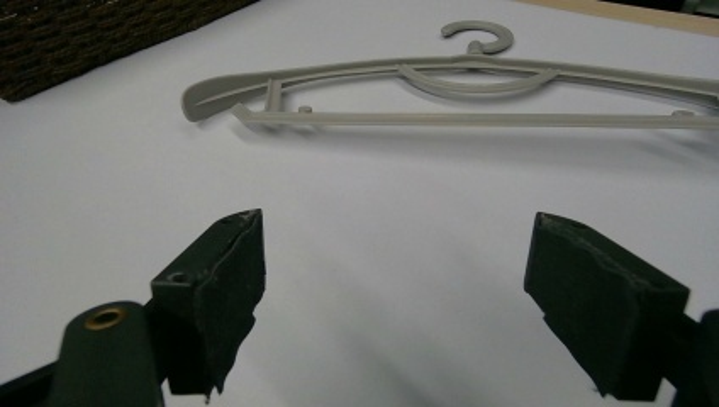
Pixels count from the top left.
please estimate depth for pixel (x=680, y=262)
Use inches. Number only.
6.7
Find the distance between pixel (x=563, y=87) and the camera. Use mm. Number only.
277
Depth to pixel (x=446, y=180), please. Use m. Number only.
0.224
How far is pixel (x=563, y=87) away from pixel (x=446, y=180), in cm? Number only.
13.6
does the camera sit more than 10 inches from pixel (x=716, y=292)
no
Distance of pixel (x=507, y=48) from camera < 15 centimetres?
no
